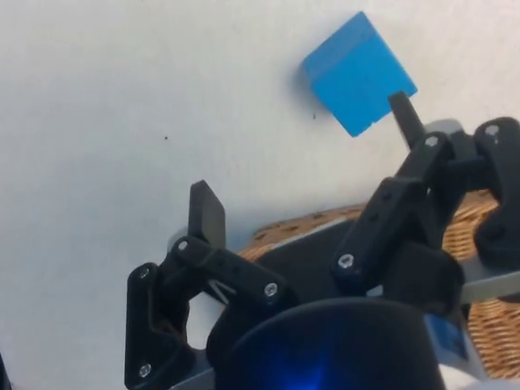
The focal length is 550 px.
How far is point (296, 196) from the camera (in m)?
0.456
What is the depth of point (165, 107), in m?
0.414
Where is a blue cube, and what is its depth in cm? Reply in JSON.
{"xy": [360, 74], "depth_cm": 34.2}
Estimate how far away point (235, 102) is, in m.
0.411
